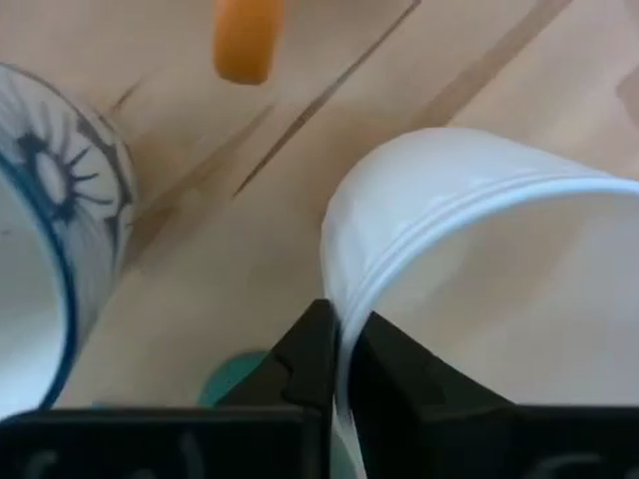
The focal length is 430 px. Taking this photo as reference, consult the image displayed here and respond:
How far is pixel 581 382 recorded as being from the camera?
0.14m

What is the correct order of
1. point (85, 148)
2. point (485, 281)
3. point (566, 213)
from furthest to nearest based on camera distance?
point (485, 281), point (566, 213), point (85, 148)

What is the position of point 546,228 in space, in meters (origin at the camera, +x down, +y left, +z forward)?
(-0.004, -0.077, 0.150)

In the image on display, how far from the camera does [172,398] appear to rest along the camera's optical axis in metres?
0.20

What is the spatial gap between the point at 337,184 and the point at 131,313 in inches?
4.21

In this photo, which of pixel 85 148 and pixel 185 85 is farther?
pixel 185 85

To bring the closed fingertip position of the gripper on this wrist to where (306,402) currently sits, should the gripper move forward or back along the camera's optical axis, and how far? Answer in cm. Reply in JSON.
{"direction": "back", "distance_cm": 5.1}

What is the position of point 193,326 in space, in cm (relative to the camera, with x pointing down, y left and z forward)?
(4.0, 5.8, 19.4)

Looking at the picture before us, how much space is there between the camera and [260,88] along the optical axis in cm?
16.6

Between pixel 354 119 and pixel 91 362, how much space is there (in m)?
0.16

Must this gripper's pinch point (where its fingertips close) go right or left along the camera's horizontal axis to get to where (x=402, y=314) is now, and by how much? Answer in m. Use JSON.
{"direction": "right", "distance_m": 0.029}

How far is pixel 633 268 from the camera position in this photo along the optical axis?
5.08 inches

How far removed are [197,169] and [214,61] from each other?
80mm

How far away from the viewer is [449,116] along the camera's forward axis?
18.4cm

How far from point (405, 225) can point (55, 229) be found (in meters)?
0.07

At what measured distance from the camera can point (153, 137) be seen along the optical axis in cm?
16.4

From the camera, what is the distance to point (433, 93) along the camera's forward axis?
17.9 centimetres

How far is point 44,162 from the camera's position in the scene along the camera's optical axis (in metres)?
0.08

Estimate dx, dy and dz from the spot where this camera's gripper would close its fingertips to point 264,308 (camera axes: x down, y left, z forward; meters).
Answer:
(0.012, 0.030, 0.088)

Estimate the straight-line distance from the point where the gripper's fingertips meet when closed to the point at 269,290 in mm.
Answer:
90

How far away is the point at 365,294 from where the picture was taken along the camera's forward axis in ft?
0.29

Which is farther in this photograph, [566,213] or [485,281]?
[485,281]

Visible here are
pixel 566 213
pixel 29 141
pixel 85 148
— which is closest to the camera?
pixel 29 141

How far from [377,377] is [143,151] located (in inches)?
5.30

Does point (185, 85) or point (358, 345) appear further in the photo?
point (185, 85)

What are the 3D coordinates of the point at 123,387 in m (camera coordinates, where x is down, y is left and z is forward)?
(0.070, 0.093, 0.198)
